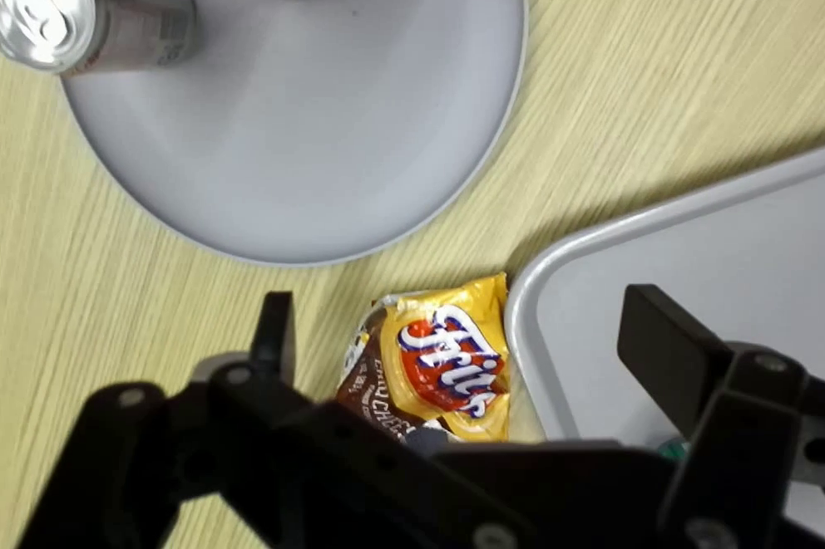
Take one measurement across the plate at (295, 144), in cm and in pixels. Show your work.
Real span ≈ 25.3 cm
Edges: (71, 108), (510, 108)
Span in pixels = 510 - 71 = 439 px
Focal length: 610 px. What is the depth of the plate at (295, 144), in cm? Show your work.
Distance = focal length · real span / span in pixels = 610 · 25.3 / 439 = 35.2 cm
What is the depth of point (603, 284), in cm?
36.7
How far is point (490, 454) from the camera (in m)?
0.097
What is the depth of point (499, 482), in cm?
9.0
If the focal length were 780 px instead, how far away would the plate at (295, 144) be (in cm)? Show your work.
Distance = focal length · real span / span in pixels = 780 · 25.3 / 439 = 45.0 cm
